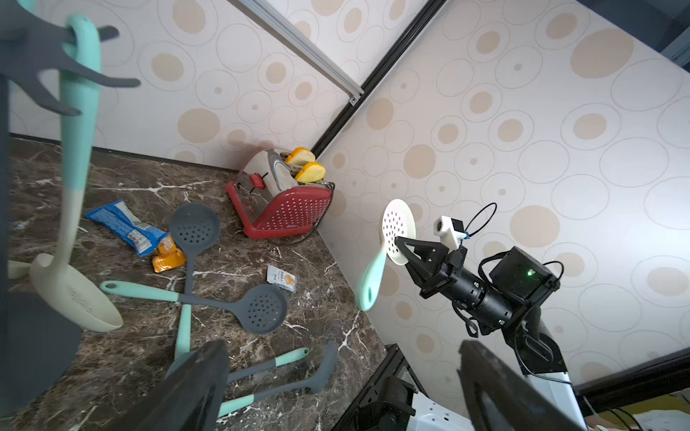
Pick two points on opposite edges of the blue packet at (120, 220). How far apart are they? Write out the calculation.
Real size ≈ 12.1 cm
Edges: (101, 206), (156, 246)
Size in the image = √((156 − 101)² + (246 − 206)²) = 68 px
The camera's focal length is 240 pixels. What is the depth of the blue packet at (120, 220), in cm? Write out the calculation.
Distance = focal length × real size / size in the image = 240 × 12.1 / 68 = 42.7 cm
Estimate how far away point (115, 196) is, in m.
0.489
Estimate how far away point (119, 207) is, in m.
0.462
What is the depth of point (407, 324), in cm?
82.1
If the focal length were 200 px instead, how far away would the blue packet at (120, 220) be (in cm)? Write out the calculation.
Distance = focal length × real size / size in the image = 200 × 12.1 / 68 = 35.6 cm
